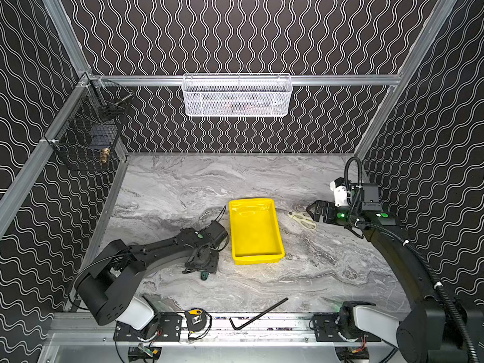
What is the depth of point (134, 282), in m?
0.444
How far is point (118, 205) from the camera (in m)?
1.041
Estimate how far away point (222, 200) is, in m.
1.064
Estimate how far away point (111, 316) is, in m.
0.447
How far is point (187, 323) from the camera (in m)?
0.745
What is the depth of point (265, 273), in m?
0.868
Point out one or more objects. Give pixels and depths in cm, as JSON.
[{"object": "yellow black tape measure", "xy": [196, 318], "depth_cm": 75.0}, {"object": "yellow plastic bin", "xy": [256, 235], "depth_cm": 94.0}, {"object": "black allen key", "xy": [264, 312], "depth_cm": 78.3}]
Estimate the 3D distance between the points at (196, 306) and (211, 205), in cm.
39.2
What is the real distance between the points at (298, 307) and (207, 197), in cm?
53.4
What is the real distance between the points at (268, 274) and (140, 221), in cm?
54.2
